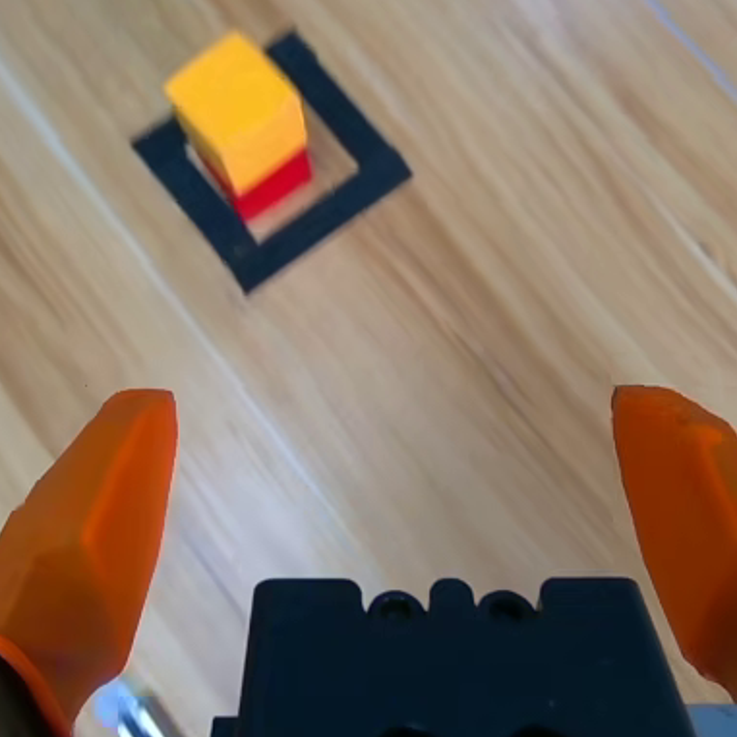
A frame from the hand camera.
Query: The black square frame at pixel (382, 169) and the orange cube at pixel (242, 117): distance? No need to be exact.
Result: 97 millimeters.
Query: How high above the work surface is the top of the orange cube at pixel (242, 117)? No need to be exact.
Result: 79 millimeters.
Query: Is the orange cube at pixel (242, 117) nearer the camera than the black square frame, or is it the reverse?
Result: The orange cube.
